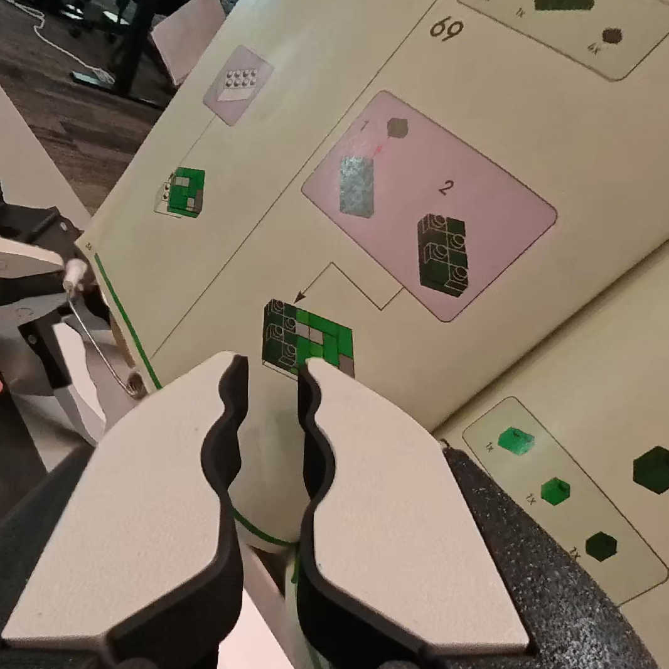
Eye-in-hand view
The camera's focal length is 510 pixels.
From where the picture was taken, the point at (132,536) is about 69mm away.
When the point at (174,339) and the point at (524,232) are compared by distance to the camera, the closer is the point at (524,232).
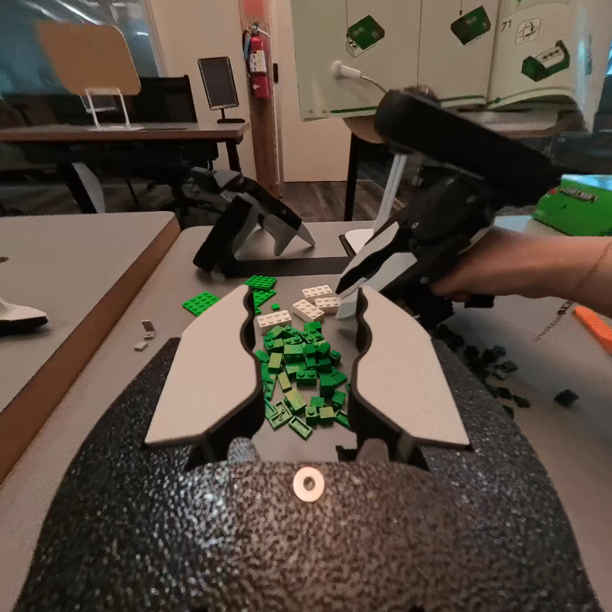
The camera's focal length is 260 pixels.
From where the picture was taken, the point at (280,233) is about 356mm away.
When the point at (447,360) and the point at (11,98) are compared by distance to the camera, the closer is the point at (447,360).
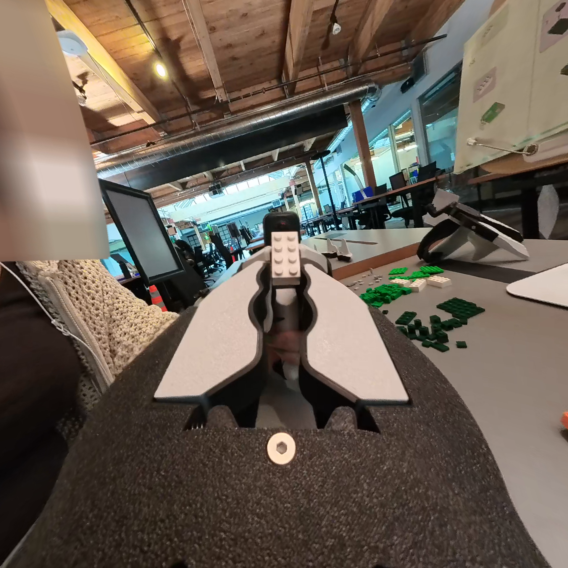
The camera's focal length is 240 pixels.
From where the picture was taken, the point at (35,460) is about 247mm away.
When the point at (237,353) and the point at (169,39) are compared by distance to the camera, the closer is the point at (237,353).
